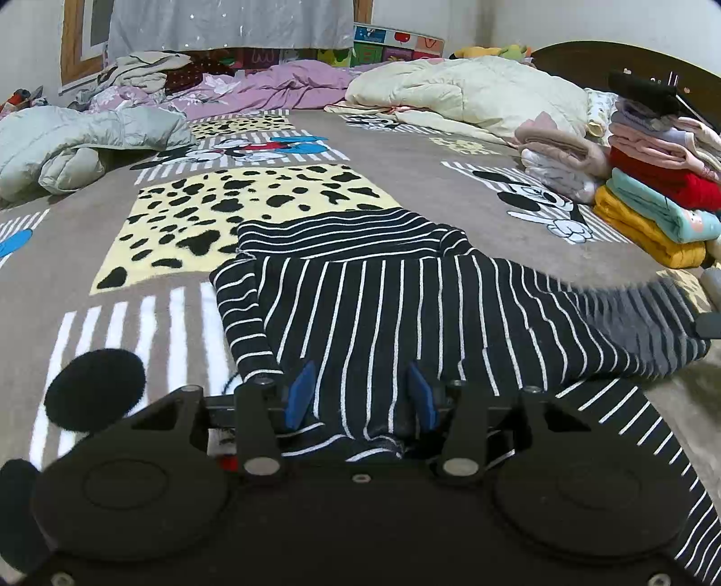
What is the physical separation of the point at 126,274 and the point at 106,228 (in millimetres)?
126

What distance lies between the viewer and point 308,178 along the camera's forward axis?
0.408 metres

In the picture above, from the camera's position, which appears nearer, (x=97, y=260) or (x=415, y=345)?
(x=415, y=345)

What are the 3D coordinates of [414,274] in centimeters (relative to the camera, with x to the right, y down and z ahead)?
(3.1, -1.0, 19.8)

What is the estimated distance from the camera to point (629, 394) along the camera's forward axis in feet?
0.474

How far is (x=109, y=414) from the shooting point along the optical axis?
127 millimetres

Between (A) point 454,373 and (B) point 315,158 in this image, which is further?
(B) point 315,158

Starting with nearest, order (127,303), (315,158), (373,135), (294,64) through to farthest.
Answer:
(127,303) < (315,158) < (373,135) < (294,64)

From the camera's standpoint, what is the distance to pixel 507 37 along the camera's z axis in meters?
1.320

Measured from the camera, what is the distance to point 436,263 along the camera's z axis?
0.206 meters

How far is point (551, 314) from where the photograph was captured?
0.183 metres

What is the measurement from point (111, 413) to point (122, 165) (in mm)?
572

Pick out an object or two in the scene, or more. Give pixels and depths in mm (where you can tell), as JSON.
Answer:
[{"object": "black-and-white striped garment", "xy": [383, 297], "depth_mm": 187}, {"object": "grey puffy jacket", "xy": [85, 144]}]

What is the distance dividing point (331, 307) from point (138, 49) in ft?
5.080

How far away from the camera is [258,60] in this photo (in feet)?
3.963

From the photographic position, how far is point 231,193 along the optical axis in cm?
36.1

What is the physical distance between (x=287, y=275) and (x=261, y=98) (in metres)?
1.032

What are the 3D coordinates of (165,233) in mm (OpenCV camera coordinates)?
(-189, -55, 279)
